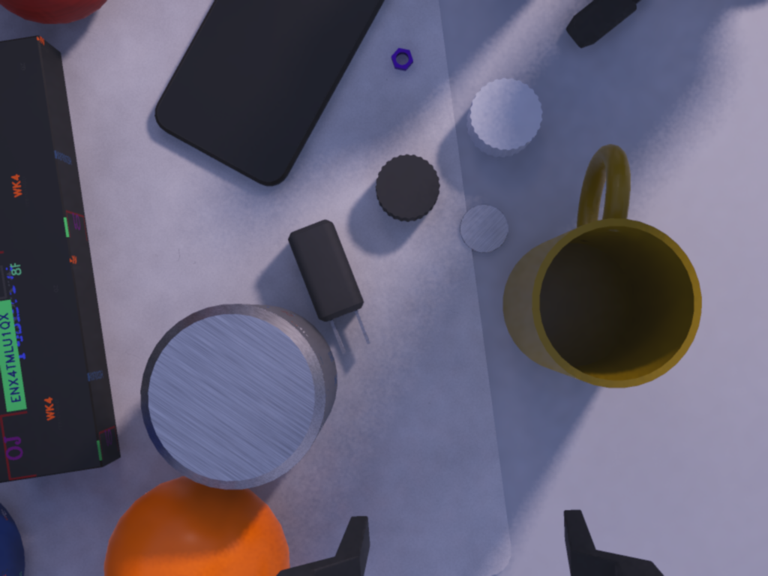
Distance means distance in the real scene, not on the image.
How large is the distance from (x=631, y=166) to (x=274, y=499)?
9.50 inches

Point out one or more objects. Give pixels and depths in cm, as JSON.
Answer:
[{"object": "can", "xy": [238, 394], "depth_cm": 44.6}, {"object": "nut", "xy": [405, 52], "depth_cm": 55.4}]

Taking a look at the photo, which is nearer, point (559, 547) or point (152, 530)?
point (152, 530)

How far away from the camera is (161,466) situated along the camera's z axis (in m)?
0.555

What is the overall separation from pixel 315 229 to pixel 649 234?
161 millimetres

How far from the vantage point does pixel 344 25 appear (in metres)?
0.551

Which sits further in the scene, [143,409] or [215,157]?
[215,157]

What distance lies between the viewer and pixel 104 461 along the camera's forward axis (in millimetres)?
524

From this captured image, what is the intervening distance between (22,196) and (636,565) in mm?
341

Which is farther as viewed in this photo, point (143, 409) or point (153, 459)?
point (153, 459)

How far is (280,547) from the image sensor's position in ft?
1.658

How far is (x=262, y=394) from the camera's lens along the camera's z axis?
1.462 feet

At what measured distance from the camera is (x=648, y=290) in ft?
1.699

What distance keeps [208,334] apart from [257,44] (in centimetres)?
17.3

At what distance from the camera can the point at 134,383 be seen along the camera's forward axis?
55.6 centimetres

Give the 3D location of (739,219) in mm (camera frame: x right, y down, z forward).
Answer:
(175, -34, 557)

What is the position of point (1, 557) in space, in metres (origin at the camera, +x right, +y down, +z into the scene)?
(-0.176, 0.124, 0.518)

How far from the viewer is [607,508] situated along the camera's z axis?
0.555 m
